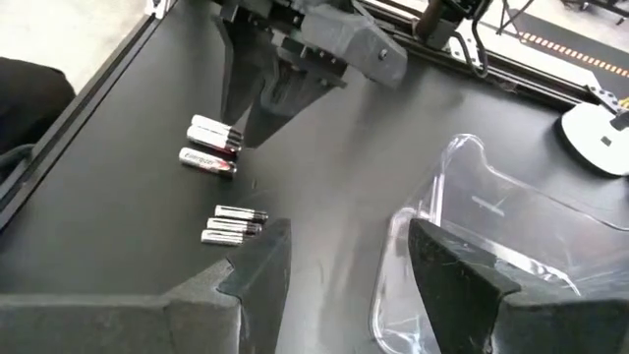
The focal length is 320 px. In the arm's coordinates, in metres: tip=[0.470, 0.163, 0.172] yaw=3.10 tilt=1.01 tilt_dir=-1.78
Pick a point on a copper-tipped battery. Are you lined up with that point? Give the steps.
Copper-tipped battery: pixel (206, 123)
Going straight down, the gripper lands at: (272, 329)
Error right in the image ≈ -0.085 m
Error up in the image ≈ 0.175 m
Image right, in the arm's axes = (cos(yaw), sin(yaw)) = (cos(3.10), sin(3.10)) = (-0.999, 0.042)
Image up, in the arm's axes = (-sin(yaw), cos(yaw)) = (-0.042, -0.999)
Move = error right × image right + error up × image up = -0.085 × (-0.999, 0.042) + 0.175 × (-0.042, -0.999) = (0.078, -0.178) m
New position = tip + move = (0.470, 0.163) + (0.078, -0.178) = (0.548, -0.015) m
Distance to move = √(0.078² + (-0.178)²) = 0.194 m
Lined up (within 0.02 m)? 0.194 ≥ 0.02, so no
